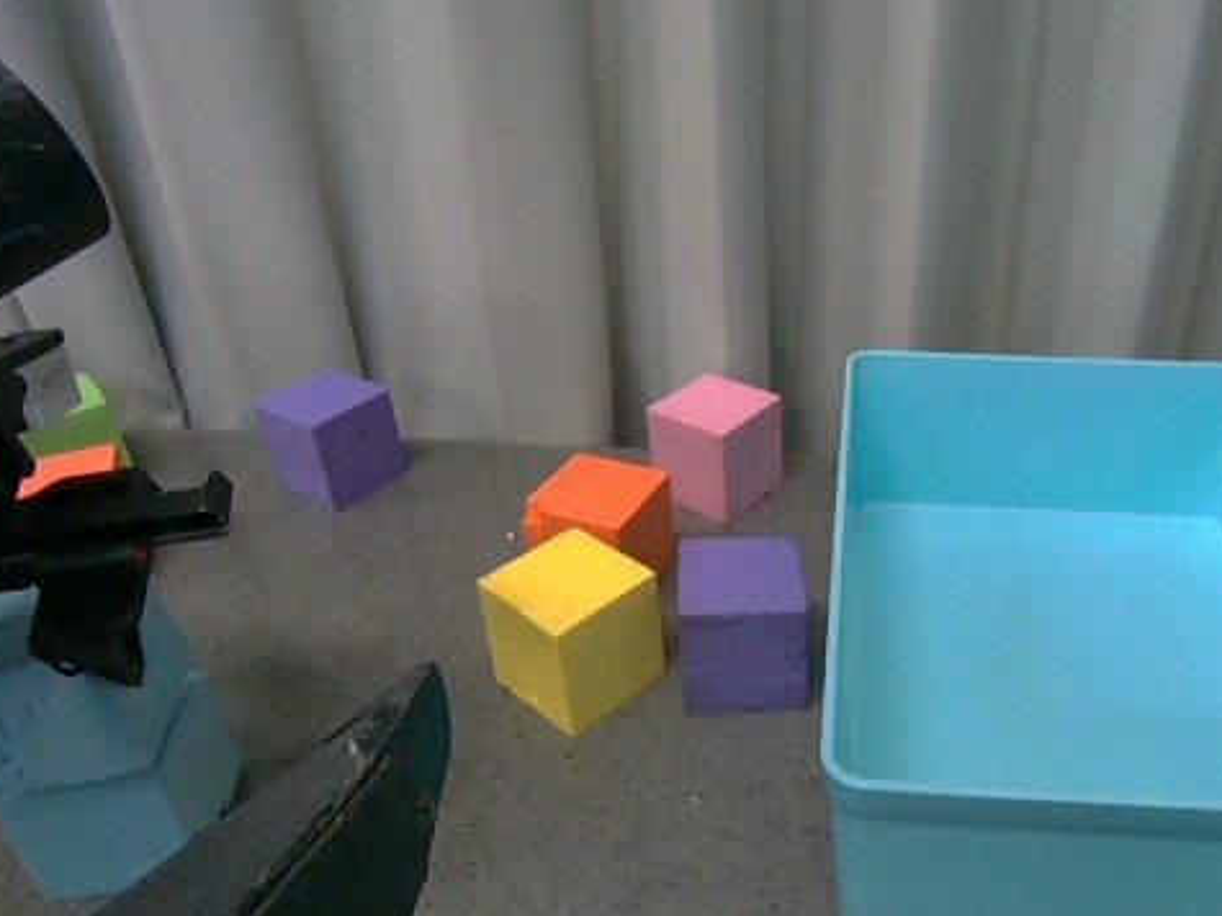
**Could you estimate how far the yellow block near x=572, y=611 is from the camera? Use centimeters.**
45.2 cm

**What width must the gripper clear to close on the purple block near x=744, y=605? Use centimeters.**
5.7 cm

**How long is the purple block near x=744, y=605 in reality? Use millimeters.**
81 mm

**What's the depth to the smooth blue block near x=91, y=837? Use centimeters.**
38.4 cm

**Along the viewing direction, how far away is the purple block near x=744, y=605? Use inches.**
17.9 in

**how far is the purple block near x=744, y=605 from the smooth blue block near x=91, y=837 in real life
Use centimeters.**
26.8 cm

